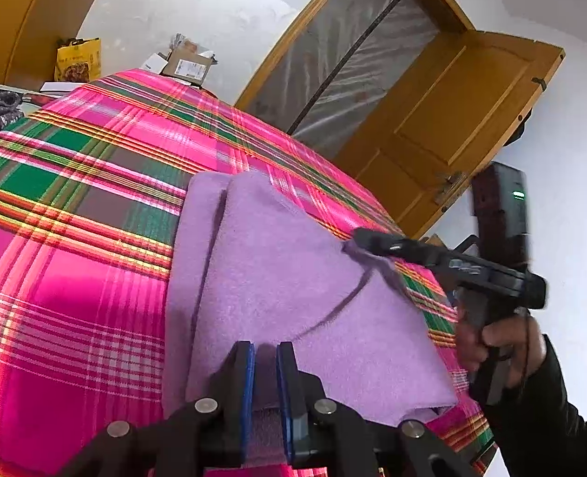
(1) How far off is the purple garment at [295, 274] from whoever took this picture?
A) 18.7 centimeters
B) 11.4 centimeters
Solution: A
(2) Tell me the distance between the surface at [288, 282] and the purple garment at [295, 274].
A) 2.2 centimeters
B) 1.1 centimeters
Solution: B
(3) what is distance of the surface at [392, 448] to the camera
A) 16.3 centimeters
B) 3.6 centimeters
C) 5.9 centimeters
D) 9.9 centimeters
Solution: C
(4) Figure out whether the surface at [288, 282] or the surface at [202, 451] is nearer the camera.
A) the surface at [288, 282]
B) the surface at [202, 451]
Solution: B
